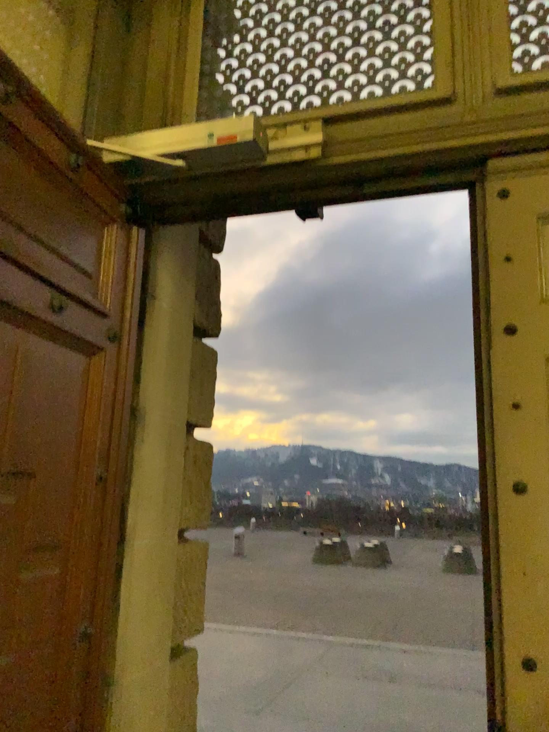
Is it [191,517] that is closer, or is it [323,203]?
[323,203]

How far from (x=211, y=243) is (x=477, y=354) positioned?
1685 mm

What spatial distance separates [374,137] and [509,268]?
2.35ft

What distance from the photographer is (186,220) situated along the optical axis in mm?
2705

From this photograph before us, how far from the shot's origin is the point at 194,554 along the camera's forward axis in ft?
9.83

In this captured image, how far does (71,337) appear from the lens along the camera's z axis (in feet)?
6.59

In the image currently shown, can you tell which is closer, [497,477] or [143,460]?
[497,477]

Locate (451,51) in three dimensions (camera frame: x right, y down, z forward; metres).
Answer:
(0.69, -1.19, 2.36)

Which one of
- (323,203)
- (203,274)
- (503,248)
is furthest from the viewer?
(203,274)

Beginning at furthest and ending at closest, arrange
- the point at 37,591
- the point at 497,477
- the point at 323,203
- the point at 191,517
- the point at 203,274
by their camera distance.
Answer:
the point at 203,274, the point at 191,517, the point at 323,203, the point at 497,477, the point at 37,591

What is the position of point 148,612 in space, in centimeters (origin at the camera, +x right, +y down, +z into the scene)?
(-52, 105, 252)

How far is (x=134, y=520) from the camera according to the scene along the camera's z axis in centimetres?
242

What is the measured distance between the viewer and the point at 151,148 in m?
2.31

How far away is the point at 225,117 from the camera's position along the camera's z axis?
2.64 m

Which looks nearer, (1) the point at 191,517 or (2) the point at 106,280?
(2) the point at 106,280

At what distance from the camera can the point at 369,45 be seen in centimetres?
250

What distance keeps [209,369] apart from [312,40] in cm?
166

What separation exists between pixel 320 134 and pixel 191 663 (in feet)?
8.19

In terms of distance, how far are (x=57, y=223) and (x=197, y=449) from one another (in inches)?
58.6

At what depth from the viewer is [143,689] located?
8.04ft

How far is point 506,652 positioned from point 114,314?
1.76 m

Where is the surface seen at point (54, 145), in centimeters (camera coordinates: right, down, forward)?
(-70, -68, 193)

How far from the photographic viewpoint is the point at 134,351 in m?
2.47
